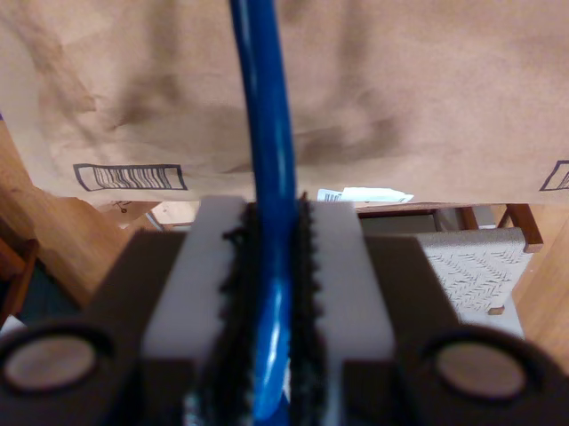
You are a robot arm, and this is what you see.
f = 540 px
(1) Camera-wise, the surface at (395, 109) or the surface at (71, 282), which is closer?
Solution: surface at (395, 109)
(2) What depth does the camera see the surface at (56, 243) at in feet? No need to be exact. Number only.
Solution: 6
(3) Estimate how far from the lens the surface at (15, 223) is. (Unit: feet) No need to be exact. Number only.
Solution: 6
